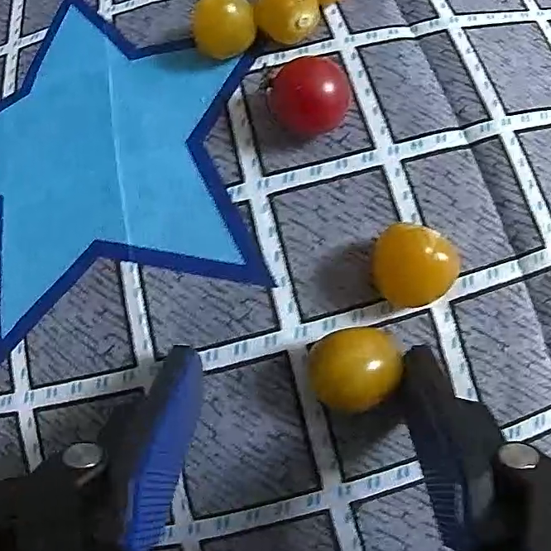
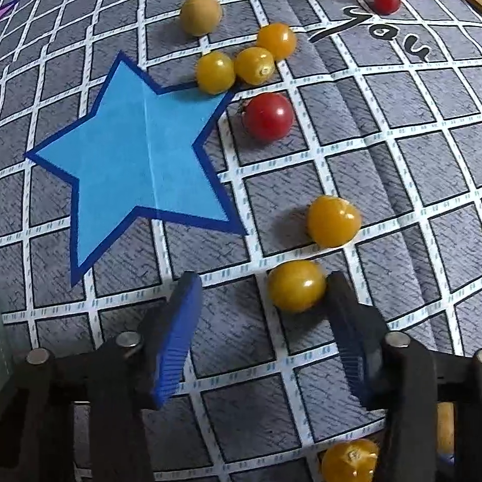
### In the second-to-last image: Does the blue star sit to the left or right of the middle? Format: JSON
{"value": "left"}

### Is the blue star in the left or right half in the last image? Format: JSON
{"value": "left"}

